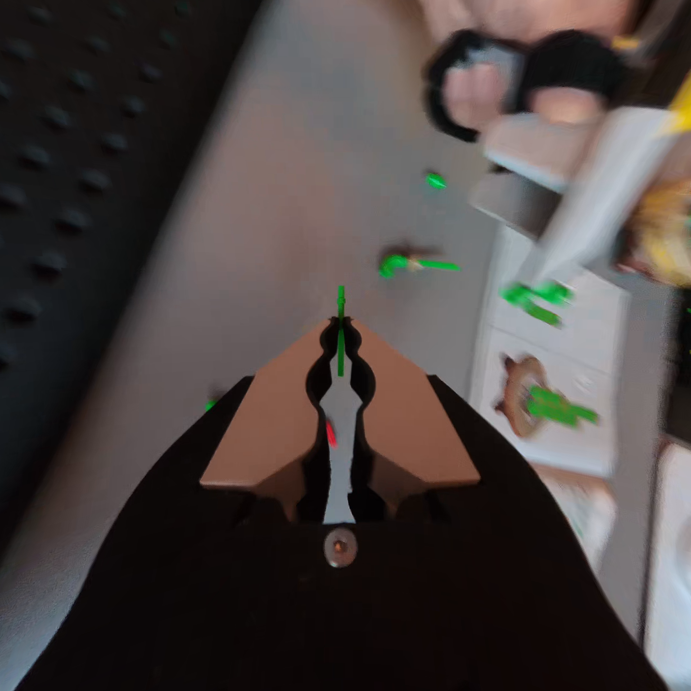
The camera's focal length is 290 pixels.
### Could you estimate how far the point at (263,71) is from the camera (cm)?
18.8 cm

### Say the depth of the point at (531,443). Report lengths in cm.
24.2 cm

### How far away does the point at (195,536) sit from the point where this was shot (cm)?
5.5 cm

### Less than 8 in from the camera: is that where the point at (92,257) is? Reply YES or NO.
YES

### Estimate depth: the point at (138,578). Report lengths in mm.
50 mm

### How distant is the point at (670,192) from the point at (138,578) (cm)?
43.1 cm

